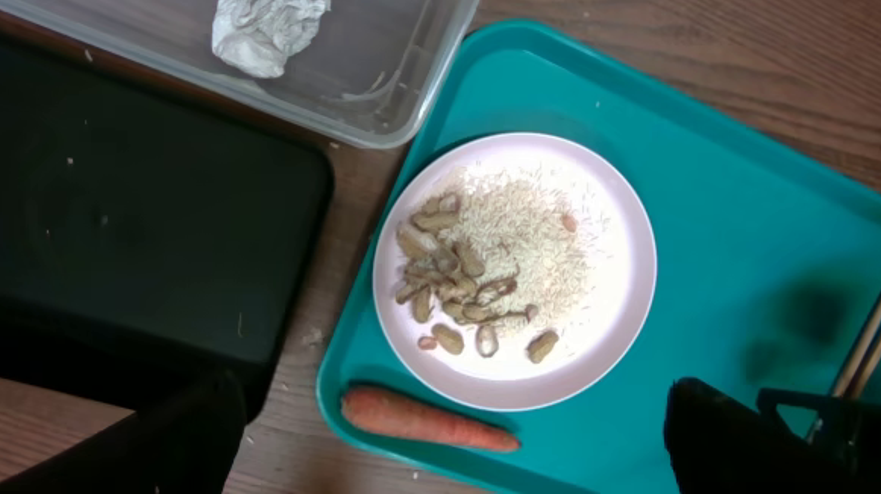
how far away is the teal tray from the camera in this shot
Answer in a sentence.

It's roughly 357mm from the lens.

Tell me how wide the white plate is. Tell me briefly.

Close to 186mm.

